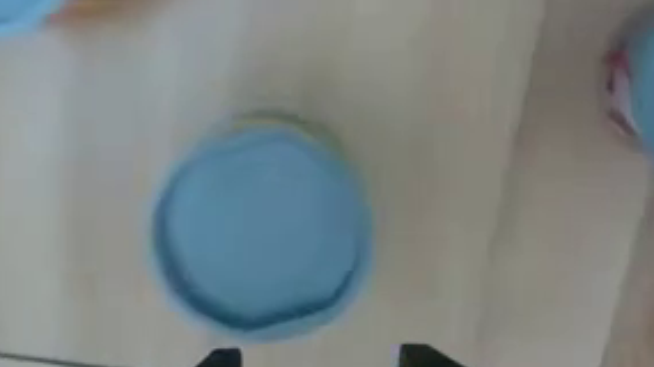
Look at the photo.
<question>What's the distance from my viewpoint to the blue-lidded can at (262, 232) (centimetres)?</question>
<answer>Approximately 22.1 centimetres.</answer>
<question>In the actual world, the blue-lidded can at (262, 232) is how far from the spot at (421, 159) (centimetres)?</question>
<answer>Approximately 5.8 centimetres.</answer>
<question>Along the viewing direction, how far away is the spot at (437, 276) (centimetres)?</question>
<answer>Approximately 25.0 centimetres.</answer>
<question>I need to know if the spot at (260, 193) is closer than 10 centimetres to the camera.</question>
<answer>No.</answer>
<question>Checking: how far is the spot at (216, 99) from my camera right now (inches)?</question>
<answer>Approximately 9.4 inches.</answer>
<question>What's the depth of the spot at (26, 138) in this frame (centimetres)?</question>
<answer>Approximately 24.0 centimetres.</answer>
